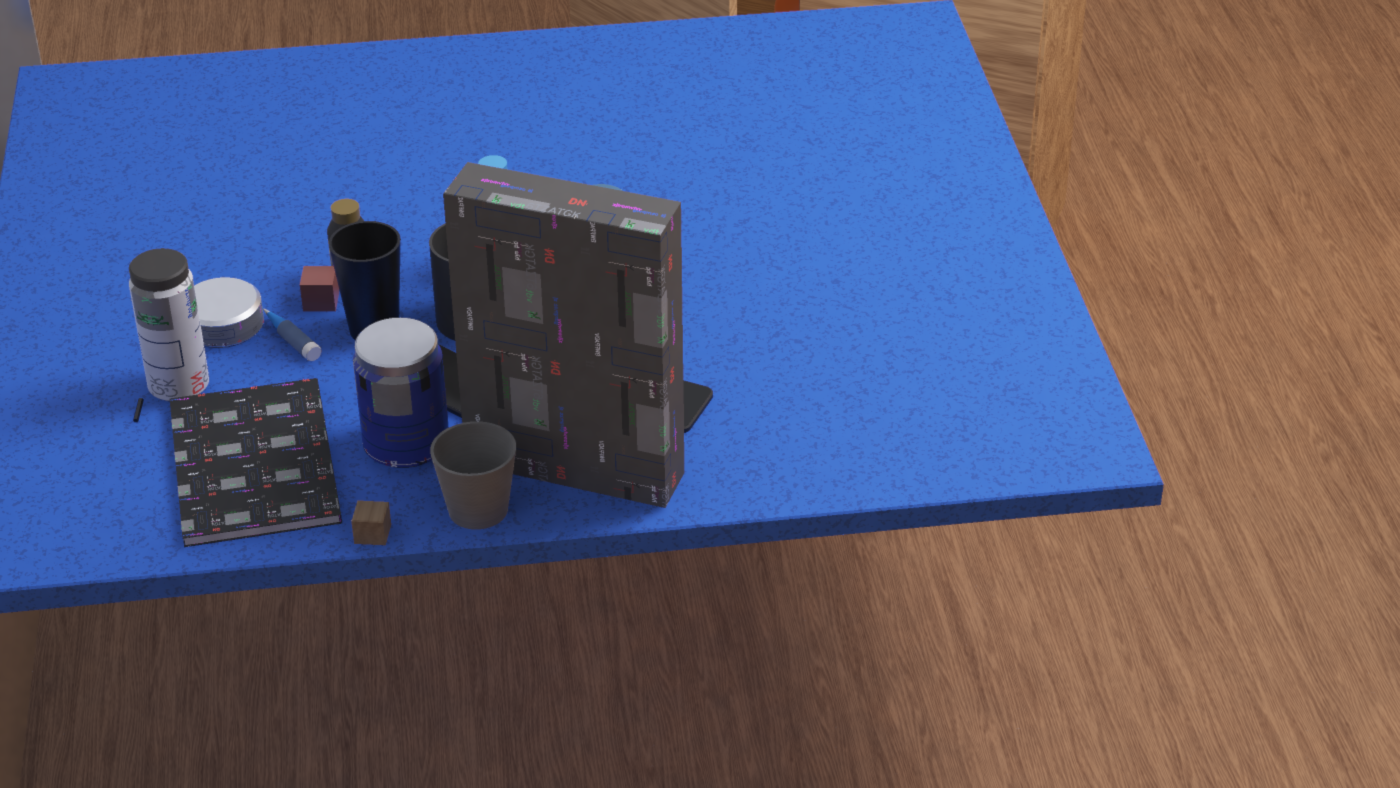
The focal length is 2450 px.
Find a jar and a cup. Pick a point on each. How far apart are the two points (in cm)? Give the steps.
Jar: pixel (168, 324), depth: about 240.4 cm
Cup: pixel (367, 272), depth: about 247.6 cm
Offset in the image plane: about 19.4 cm
Depth offset = 247.6 - 240.4 = 7.2 cm
Distance = sqrt(offset in the image plane^2 + depth offset^2) = sqrt(19.4^2 + 7.2^2) = 20.7 cm
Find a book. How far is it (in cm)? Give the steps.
Pixel: (253, 462)
Opposite edges: (176, 472), (329, 451)
Apparent size = sqrt((329 - 176)^2 + (472 - 451)^2) = 154 px
True size: about 14.8 cm
Distance = focal length * true size / apparent size = 2450 * 14.8 / 154 = 235.5 cm
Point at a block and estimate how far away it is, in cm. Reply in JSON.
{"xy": [319, 289], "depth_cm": 257.3}
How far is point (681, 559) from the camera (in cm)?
322.4
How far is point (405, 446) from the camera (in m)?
2.36
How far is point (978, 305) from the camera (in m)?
2.59
